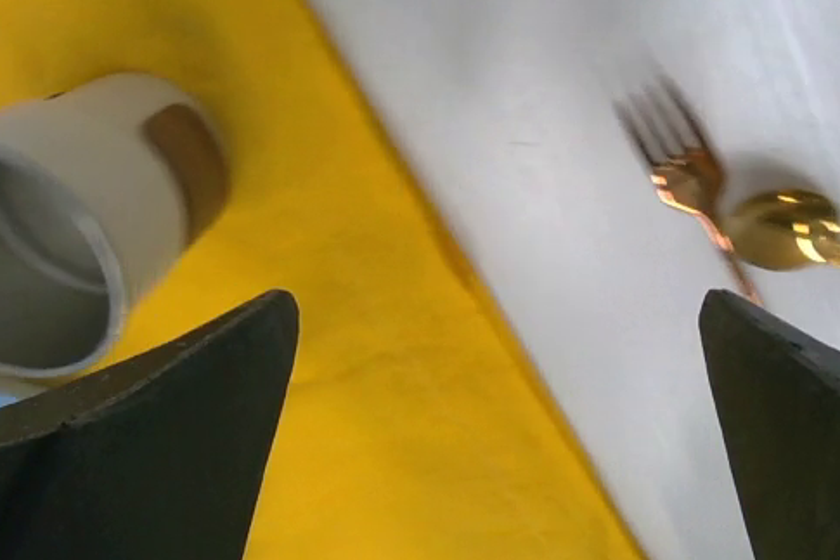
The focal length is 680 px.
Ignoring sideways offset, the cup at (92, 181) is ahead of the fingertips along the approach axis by 4.3 cm.
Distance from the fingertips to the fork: 11.4 cm.
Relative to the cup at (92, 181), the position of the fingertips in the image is lower.
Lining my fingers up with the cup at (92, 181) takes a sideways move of 11.0 cm to the left.
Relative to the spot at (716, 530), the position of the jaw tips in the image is higher.
